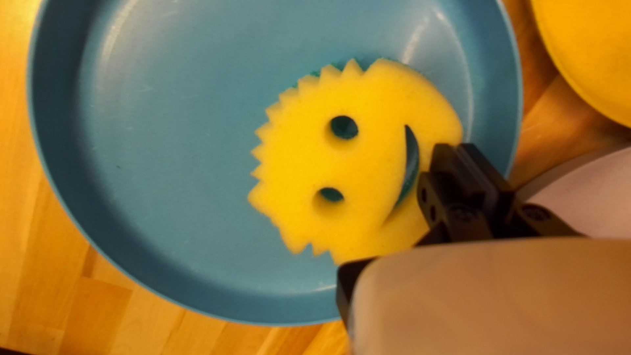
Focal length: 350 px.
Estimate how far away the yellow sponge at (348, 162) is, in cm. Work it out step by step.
Real size ≈ 9.9 cm
Opposite edges: (315, 255), (386, 59)
Apparent size = sqrt((386 - 315)^2 + (255 - 59)^2) = 208 px
Distance from the camera = focal length * real size / apparent size = 350 * 9.9 / 208 = 16.7 cm
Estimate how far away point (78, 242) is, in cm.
22.7
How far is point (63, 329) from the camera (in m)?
0.26
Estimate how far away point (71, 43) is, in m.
0.17
